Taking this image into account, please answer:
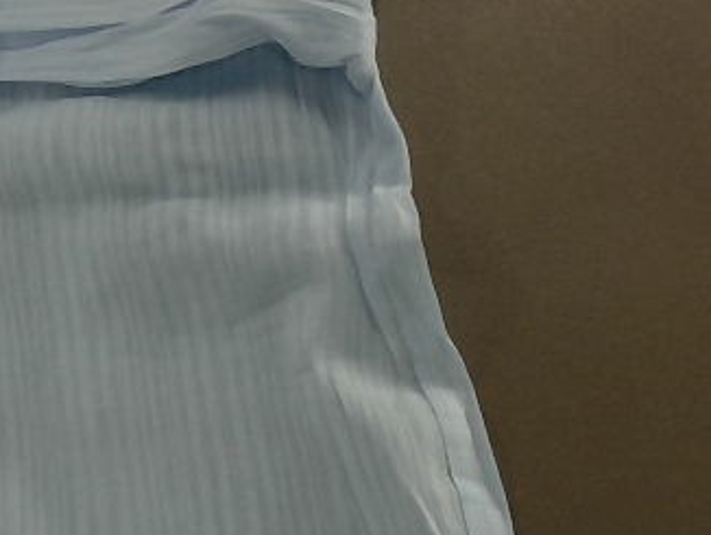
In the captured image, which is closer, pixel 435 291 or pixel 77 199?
pixel 435 291

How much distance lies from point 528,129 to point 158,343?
0.378 ft

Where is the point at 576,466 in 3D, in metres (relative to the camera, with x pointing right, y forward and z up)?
(0.054, 0.249, -0.048)

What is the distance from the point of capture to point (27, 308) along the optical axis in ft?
0.897

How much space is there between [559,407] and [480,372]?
0.068 ft

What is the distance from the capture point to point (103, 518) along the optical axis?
0.836 ft

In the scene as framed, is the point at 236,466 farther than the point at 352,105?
No

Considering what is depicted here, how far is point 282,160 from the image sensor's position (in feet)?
0.903

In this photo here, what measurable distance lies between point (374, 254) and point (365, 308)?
0.014 metres

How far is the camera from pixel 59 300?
0.273m

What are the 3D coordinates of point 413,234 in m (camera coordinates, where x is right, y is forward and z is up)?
(0.015, 0.257, 0.008)

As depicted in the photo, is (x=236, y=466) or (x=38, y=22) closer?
(x=236, y=466)

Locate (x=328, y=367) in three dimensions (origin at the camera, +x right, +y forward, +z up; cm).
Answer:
(-0.7, 25.6, -2.5)

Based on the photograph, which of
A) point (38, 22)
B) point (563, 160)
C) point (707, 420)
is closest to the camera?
point (707, 420)

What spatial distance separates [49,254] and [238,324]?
5.9cm

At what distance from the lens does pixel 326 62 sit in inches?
10.73

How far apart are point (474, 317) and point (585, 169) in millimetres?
50

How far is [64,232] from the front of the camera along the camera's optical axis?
27.8 centimetres

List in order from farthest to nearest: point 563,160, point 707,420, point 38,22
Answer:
1. point 38,22
2. point 563,160
3. point 707,420

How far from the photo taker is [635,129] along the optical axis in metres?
0.272

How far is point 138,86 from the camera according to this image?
0.945ft

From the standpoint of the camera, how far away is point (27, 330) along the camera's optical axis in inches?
10.71

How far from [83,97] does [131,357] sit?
0.080m
